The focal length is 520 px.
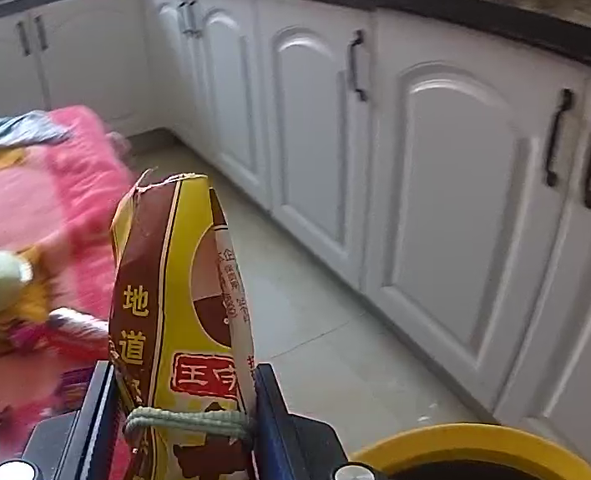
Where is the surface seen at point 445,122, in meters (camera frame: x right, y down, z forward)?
(0.230, -0.173, 0.734)

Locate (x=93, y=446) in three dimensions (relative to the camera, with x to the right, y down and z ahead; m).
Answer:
(-0.036, 0.038, 0.083)

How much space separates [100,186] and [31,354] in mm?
244

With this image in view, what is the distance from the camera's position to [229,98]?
1372 mm

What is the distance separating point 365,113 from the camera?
89.3 cm

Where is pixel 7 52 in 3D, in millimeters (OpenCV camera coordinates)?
(-960, -667, 1474)

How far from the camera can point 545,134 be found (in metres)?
0.58

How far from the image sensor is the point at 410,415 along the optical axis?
954 mm

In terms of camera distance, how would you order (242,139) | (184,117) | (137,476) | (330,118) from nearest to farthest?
1. (137,476)
2. (330,118)
3. (242,139)
4. (184,117)

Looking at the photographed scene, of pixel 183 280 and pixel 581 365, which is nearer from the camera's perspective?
pixel 183 280

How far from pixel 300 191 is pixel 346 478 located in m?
1.14

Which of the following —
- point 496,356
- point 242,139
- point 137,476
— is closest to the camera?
point 137,476

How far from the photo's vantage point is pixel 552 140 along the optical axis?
22.15 inches

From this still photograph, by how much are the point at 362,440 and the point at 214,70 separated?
1.04m

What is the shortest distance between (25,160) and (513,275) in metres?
0.71

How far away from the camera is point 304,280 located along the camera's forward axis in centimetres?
129.9

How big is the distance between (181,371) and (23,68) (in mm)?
1806

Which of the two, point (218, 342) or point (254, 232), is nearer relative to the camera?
point (218, 342)

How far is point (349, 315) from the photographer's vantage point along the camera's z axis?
3.885 feet

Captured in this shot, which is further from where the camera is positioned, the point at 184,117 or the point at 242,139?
the point at 184,117

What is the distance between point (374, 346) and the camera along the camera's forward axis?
110.7 centimetres

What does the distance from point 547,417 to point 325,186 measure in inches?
25.48

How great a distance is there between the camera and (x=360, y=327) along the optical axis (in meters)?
1.16
